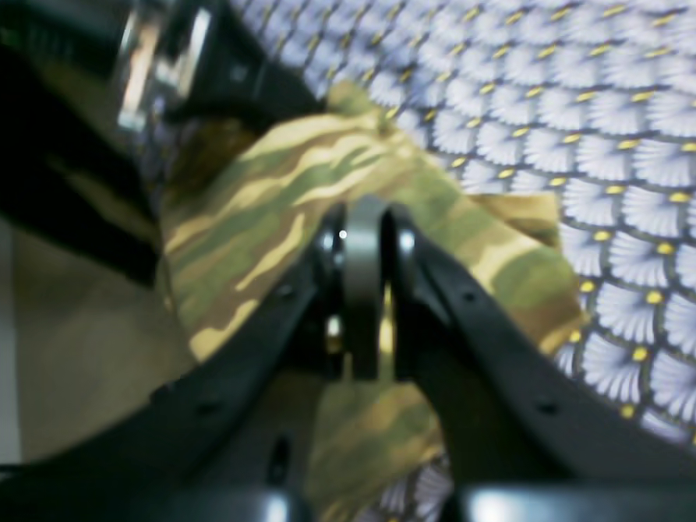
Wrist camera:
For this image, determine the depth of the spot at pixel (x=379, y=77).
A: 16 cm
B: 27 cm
B
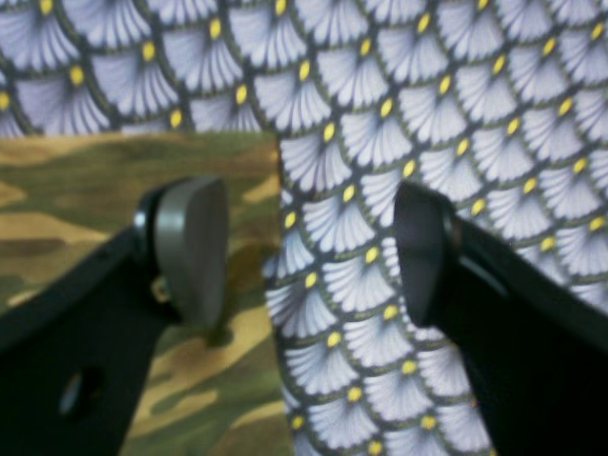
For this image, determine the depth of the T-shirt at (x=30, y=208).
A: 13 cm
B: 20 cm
A
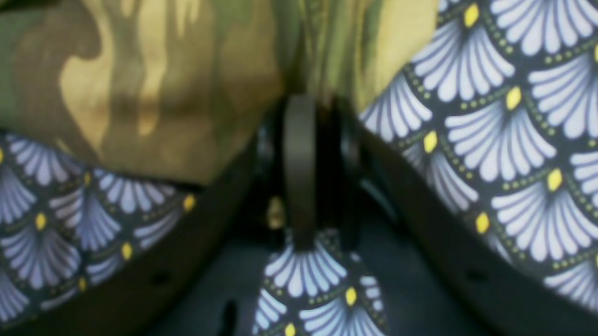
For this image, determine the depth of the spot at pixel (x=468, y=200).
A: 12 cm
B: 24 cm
A
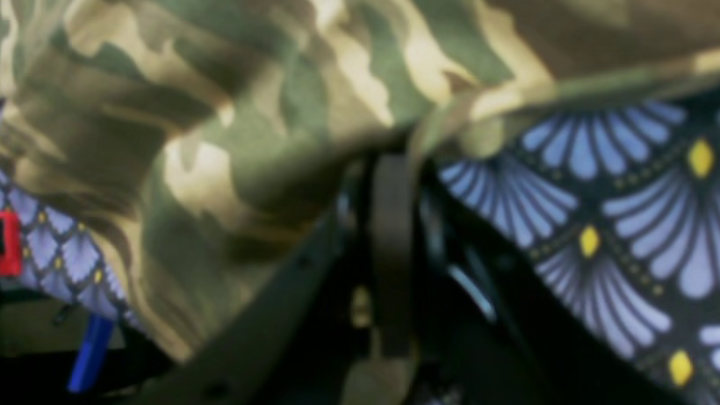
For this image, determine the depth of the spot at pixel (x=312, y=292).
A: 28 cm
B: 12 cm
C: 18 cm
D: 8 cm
D
